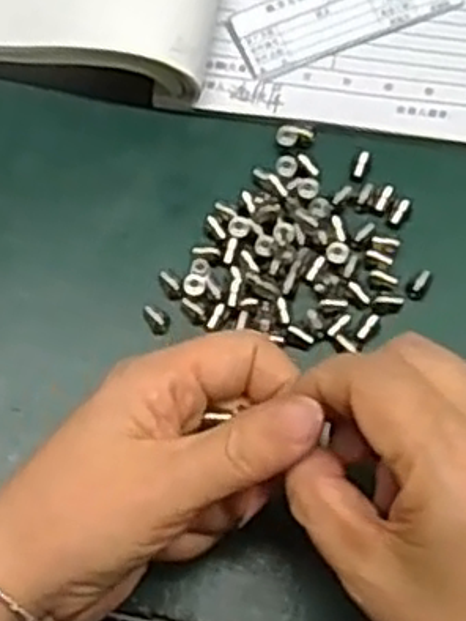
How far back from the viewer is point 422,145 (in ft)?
1.239

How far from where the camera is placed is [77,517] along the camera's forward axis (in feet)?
0.835

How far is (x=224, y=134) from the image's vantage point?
1.244 ft

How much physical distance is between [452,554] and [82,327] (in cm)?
18.0

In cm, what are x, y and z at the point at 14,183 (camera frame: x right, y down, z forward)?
(-8.5, -4.9, 37.3)

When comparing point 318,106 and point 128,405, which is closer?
point 128,405

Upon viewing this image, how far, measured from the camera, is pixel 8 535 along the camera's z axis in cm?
26.0

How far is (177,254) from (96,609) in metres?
0.140

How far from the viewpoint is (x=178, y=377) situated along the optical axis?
0.279 meters

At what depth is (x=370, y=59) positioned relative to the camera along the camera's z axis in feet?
1.277

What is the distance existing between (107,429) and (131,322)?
0.093 metres

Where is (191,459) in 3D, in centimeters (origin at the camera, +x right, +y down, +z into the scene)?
(-1.1, 4.1, 25.8)

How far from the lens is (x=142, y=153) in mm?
379

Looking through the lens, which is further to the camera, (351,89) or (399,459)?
(351,89)

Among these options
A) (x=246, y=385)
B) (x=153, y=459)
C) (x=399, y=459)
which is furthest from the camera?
(x=246, y=385)

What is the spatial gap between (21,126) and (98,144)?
3.1 cm

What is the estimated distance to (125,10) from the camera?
0.368 metres

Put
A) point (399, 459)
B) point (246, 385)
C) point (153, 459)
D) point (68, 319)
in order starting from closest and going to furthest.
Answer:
point (399, 459) → point (153, 459) → point (246, 385) → point (68, 319)

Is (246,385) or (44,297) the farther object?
(44,297)

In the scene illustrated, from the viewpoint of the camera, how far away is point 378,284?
0.355 metres

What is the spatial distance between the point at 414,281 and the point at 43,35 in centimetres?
17.1

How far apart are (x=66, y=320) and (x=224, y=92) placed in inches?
4.36

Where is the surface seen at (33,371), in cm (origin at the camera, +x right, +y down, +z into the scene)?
(-7.4, 2.3, 35.1)
